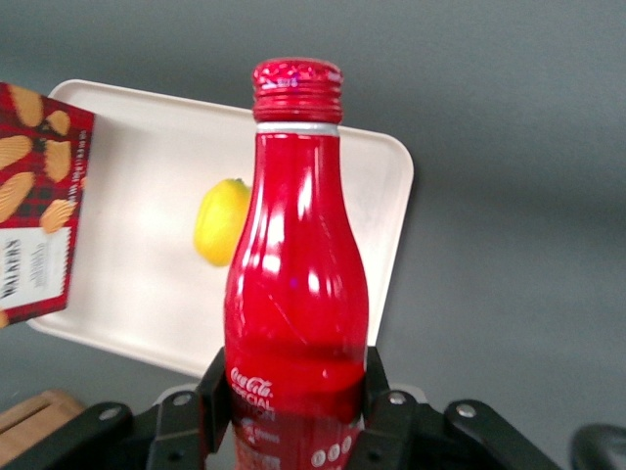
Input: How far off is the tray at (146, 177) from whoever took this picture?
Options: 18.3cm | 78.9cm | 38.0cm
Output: 38.0cm
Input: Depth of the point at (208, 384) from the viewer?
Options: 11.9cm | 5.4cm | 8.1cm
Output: 11.9cm
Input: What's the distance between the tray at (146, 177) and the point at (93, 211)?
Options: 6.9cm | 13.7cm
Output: 6.9cm
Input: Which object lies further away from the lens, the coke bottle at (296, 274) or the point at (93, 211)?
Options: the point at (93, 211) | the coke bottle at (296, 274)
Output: the point at (93, 211)
